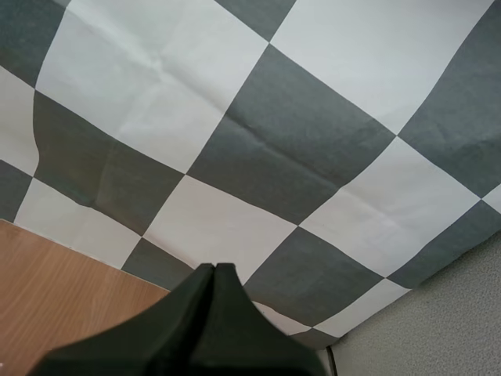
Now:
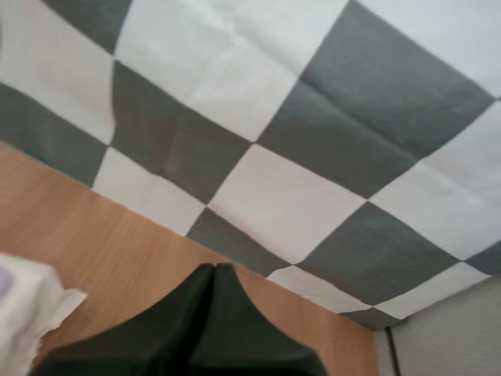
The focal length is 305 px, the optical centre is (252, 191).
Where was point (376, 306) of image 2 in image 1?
[315, 327]
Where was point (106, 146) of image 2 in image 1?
[30, 178]
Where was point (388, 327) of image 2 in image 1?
[329, 346]
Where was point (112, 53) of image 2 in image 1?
[33, 85]
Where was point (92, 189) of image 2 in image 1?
[13, 224]
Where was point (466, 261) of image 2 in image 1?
[388, 277]
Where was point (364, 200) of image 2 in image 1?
[295, 226]
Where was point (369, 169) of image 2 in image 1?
[296, 197]
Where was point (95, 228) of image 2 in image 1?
[15, 266]
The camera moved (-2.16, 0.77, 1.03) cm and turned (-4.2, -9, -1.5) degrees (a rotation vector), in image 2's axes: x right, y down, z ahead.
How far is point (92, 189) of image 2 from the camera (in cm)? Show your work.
Match in image 1: (13, 224)
Lens distortion: small
Corrected for the turn = (13, 224) rotated by (4.2, 9, 1.5) degrees = (83, 194)
Shift in x = 83 - 92 = -9 px, too small to triangulate
Estimated depth ≈ 45.5 cm
